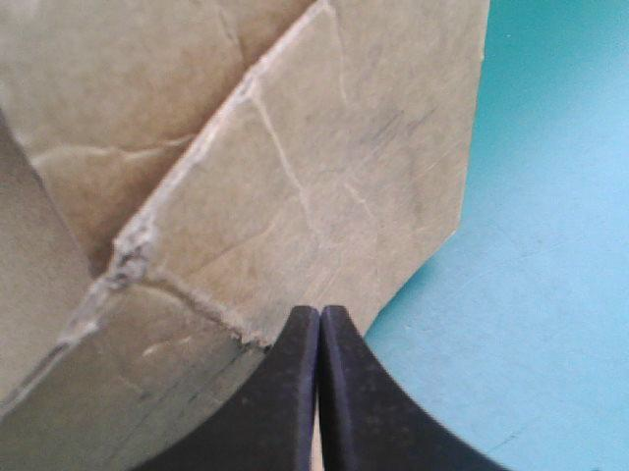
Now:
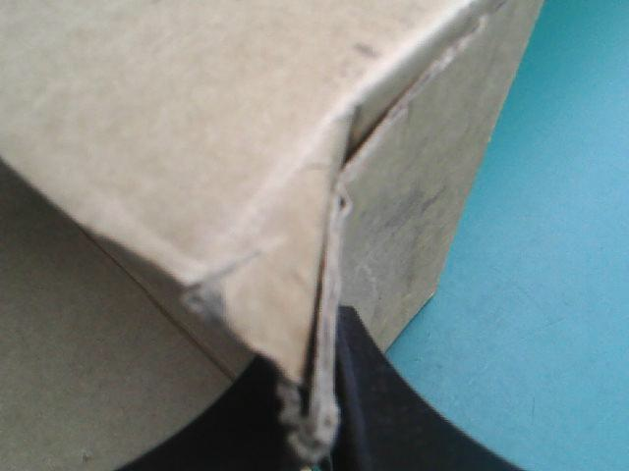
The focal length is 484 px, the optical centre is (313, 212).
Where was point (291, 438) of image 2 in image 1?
on the gripper
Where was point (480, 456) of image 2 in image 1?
on the gripper
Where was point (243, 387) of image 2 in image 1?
on the gripper
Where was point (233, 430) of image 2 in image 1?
on the gripper
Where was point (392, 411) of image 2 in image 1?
on the gripper
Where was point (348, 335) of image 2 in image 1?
on the gripper
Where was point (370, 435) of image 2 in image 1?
on the gripper
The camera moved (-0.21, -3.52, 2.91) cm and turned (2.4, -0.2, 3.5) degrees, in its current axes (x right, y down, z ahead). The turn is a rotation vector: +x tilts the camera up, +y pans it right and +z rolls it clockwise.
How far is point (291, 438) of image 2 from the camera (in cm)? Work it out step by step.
In image 1: it moves with the camera, so can't triangulate
Depth ≈ 6.7 cm
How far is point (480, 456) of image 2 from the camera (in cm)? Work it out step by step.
In image 1: it moves with the camera, so can't triangulate
Depth ≈ 6.3 cm
